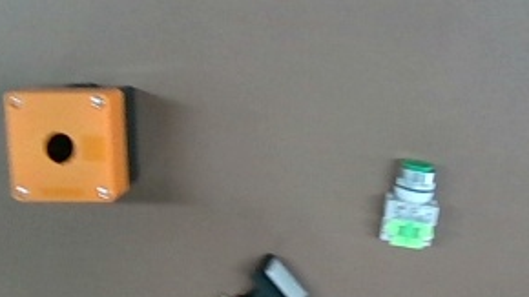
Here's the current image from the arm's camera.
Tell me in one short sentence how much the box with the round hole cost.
I can't tell what the box cost from a photo.
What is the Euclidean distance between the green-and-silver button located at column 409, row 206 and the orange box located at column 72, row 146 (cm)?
~24.9 cm.
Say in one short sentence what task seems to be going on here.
It looks like a robot is about to handle or assemble parts lying on a flat surface, perhaps fitting one into a box.
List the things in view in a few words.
Orange and black box, green-and-silver push-button part, dark object at the bottom edge, grey-brown surface.
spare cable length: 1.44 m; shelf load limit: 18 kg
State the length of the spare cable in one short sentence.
The spare cable is 1.44 m long.
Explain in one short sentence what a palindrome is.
A palindrome is a word or phrase that reads the same forwards and backwards.
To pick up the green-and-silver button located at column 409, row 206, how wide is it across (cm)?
~4.0 cm.
